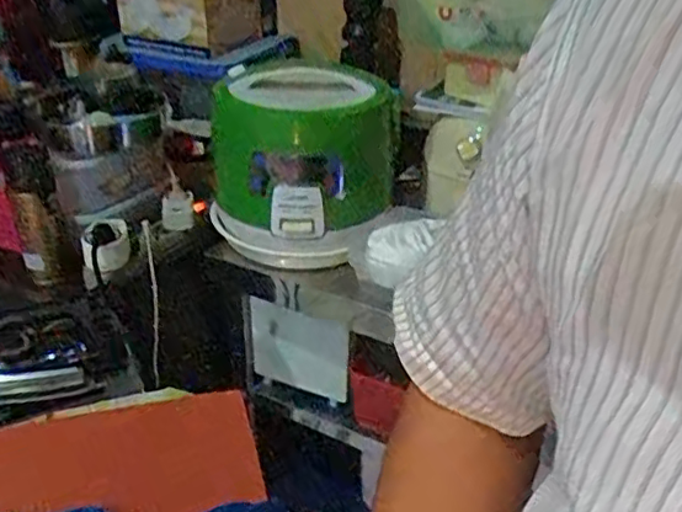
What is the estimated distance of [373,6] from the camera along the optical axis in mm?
1189

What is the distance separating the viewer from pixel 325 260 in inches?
41.50

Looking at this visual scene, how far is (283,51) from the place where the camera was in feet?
4.411

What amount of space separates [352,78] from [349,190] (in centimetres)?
16.1

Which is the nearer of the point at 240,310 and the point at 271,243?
the point at 271,243

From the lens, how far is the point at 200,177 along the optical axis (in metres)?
1.141

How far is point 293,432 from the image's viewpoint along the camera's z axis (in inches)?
45.63

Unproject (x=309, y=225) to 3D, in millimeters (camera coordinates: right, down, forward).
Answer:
(-45, -43, 1006)

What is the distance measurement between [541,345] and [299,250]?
27.51 inches

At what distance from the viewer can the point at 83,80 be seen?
1091mm

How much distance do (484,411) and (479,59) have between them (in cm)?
70.4

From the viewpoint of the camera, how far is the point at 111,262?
1000mm

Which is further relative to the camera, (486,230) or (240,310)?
(240,310)

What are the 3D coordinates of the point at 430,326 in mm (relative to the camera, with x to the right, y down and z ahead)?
(52, 41, 411)

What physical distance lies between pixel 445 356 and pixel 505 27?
753 millimetres

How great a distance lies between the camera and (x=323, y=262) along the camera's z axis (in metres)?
1.058

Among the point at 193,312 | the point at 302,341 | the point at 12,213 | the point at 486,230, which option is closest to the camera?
the point at 486,230

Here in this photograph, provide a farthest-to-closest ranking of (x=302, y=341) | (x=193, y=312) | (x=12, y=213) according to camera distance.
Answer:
1. (x=302, y=341)
2. (x=193, y=312)
3. (x=12, y=213)

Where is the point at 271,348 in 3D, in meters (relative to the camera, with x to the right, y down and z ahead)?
(-0.114, 0.152, 1.152)

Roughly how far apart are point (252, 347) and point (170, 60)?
0.505 m

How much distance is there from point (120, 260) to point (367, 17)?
568 millimetres

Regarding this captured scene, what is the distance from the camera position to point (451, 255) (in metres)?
0.379

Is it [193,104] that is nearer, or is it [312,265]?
[312,265]
